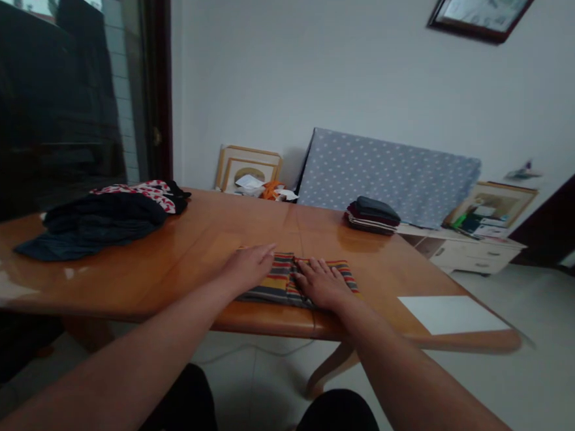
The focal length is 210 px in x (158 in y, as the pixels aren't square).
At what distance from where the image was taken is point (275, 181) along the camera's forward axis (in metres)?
1.640

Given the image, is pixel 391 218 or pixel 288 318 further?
pixel 391 218

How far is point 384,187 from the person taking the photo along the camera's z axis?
1637mm

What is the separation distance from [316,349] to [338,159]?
146.0 cm

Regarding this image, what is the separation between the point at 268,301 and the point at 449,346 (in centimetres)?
34.3

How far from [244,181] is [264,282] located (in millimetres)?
1394

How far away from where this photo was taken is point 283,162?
1687 millimetres

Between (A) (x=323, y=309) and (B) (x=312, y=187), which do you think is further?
(B) (x=312, y=187)

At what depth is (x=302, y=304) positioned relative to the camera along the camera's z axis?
1.295 feet

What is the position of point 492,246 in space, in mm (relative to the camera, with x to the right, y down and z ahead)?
(1832, 363, 1891)

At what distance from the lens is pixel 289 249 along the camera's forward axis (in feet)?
2.015

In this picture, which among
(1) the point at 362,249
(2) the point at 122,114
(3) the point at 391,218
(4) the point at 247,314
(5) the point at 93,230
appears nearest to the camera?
(4) the point at 247,314

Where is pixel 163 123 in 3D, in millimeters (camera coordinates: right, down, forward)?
(-775, -767, 1294)

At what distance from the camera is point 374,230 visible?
87.4 centimetres

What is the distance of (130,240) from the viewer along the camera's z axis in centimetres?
52.1

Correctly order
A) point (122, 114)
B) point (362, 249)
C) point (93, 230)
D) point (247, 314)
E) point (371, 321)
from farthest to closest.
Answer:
point (122, 114)
point (362, 249)
point (93, 230)
point (247, 314)
point (371, 321)

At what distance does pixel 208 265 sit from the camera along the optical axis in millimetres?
466

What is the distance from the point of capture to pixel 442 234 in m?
1.797

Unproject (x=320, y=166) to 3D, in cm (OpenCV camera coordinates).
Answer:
(23.6, -47.1, 148.7)

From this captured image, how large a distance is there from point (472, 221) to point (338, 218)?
5.943ft

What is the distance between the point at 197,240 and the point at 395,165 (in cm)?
152.3

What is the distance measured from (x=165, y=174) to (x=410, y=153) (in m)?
1.720
